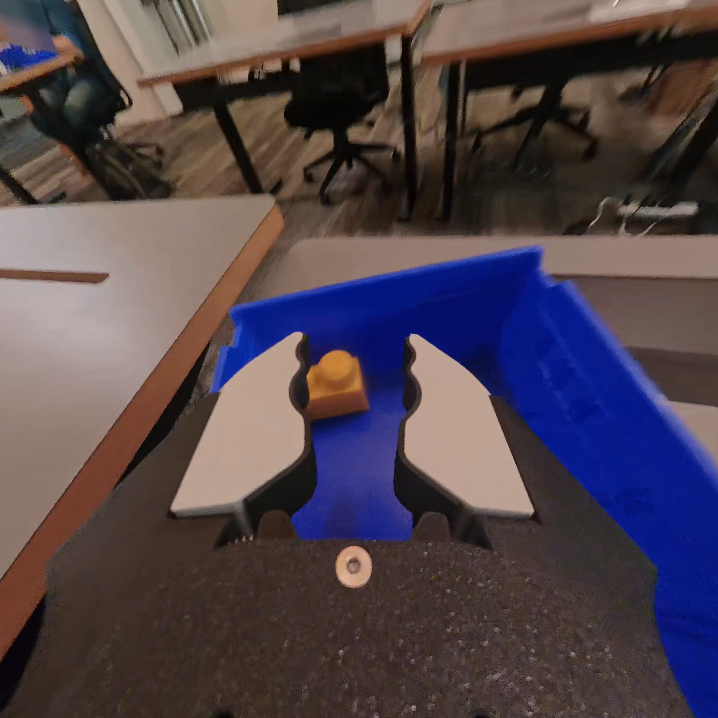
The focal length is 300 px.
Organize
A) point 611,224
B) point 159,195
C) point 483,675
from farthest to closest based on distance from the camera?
1. point 159,195
2. point 611,224
3. point 483,675

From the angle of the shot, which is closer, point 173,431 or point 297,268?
point 173,431

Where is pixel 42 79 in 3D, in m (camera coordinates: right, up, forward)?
(-1.984, 1.752, 1.891)

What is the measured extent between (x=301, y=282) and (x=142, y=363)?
19.4 cm

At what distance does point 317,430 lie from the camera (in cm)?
25.7

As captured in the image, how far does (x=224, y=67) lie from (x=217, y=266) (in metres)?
1.421

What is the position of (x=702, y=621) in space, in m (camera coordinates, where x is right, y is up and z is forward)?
(0.135, -0.103, 0.118)

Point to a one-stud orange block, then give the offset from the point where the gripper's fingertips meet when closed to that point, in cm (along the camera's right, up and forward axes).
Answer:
(337, 382), offset (-1.5, -2.7, 7.7)

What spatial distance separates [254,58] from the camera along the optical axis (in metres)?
1.145

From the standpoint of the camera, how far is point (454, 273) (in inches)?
7.96

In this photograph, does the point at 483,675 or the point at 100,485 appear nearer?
the point at 483,675

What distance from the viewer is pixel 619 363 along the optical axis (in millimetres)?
141

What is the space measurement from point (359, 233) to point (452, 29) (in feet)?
2.736

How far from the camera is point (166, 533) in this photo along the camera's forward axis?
5.6 cm

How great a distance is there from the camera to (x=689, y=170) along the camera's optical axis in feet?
4.382

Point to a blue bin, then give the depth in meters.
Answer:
[563, 369], 0.180 meters

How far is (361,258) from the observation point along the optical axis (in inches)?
15.15

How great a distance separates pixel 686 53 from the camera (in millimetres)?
928

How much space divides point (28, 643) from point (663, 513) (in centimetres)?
37.2
